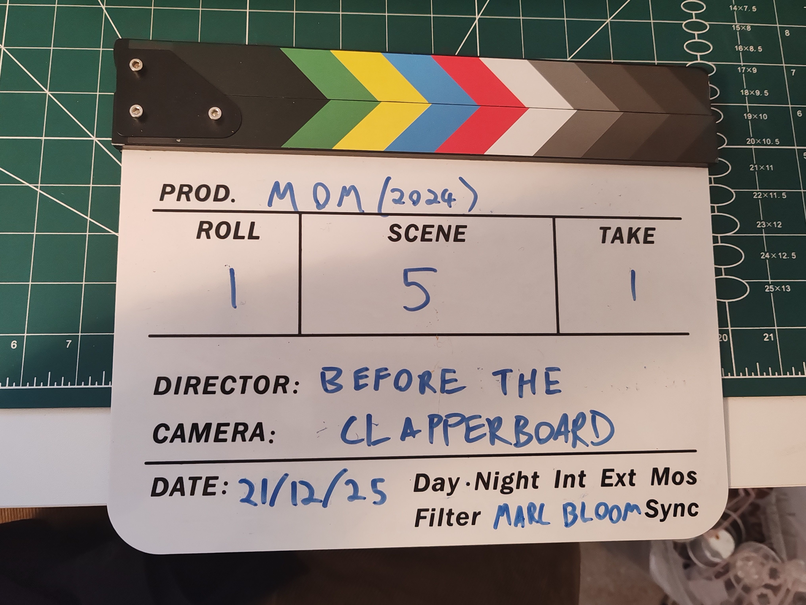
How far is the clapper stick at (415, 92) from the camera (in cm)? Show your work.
Opposite edges: (115, 92), (711, 111)
Physical span ≈ 30.8 cm
Apparent span = sqrt((711 - 115)^2 + (111 - 92)^2) = 596 px
Focal length ≈ 630 px
Distance = focal length * physical span / apparent span = 630 * 30.8 / 596 = 32.6 cm
